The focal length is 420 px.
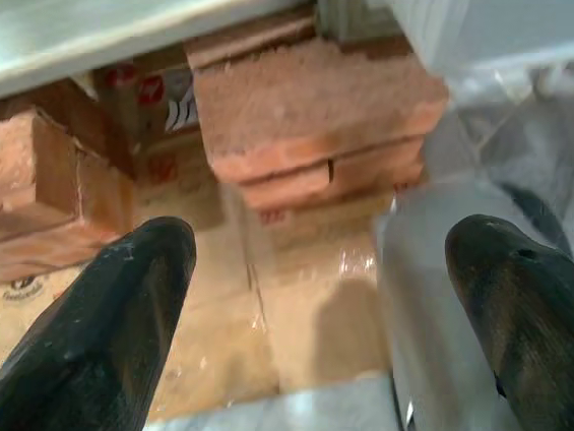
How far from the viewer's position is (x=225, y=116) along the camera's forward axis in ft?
1.168

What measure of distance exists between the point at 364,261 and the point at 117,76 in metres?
0.472

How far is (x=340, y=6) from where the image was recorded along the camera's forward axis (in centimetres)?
27.8

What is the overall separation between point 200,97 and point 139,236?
30.8 cm

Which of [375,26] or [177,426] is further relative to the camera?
[177,426]

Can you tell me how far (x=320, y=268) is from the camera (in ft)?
1.718

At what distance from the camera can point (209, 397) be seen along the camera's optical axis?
506 millimetres

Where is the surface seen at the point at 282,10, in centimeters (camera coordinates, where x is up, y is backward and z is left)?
(17.6, -35.4, 0.4)

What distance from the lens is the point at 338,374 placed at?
0.490 metres

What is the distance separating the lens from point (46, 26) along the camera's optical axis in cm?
34.7

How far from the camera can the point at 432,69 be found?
23.5 cm

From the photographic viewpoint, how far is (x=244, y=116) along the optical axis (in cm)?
35.4

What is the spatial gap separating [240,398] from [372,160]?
1.059 ft

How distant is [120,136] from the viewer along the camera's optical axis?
0.586 meters

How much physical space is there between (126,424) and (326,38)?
320mm

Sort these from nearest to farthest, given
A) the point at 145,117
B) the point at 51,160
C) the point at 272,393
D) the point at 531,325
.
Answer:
the point at 531,325, the point at 51,160, the point at 272,393, the point at 145,117

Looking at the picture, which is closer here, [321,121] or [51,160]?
[321,121]

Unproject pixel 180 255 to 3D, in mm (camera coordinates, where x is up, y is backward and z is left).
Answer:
(-9, -88, 23)

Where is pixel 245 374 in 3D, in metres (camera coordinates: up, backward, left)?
(-0.195, -0.507, 0.051)

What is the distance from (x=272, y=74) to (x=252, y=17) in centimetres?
4.9

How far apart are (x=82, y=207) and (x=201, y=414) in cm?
28.0

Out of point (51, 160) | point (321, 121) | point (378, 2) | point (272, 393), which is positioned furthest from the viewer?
point (272, 393)

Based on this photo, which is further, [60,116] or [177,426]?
[177,426]
